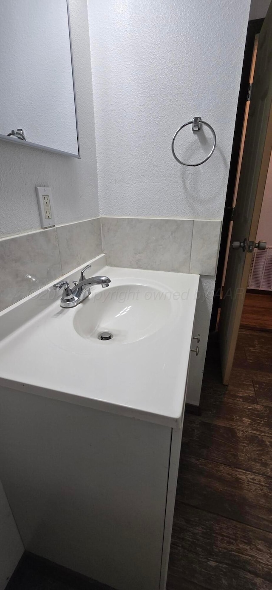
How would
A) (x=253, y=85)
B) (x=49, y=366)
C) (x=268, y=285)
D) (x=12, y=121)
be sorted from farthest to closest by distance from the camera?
(x=268, y=285)
(x=253, y=85)
(x=12, y=121)
(x=49, y=366)

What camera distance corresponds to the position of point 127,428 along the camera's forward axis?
471mm

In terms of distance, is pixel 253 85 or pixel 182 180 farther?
pixel 253 85

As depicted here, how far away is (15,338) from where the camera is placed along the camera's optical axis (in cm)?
65

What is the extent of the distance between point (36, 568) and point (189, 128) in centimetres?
162

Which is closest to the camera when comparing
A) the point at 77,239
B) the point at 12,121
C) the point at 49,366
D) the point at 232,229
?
the point at 49,366

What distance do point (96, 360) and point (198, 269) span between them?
726 mm

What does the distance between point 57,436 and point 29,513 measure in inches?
15.5

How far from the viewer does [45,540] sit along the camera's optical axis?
0.77 metres

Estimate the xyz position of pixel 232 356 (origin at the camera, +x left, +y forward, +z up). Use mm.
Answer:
(-565, 1484, -359)

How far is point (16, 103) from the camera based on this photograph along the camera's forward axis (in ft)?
2.18

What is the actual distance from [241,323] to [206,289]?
4.48 feet

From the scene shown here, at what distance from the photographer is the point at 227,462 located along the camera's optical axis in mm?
1146

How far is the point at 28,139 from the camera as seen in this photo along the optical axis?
0.70 metres

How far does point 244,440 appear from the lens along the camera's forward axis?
1.24 meters

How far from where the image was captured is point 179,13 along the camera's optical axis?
87 cm

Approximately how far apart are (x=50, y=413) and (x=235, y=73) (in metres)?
1.19

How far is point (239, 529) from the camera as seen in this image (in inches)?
36.6

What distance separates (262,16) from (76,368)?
200 centimetres

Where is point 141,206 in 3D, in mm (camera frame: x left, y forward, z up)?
(-25, 1116, 388)

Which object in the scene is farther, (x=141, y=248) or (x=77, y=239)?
(x=141, y=248)

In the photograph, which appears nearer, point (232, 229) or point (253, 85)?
point (253, 85)

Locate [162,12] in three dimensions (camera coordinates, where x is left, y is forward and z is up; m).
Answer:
(-0.09, 0.88, 0.98)
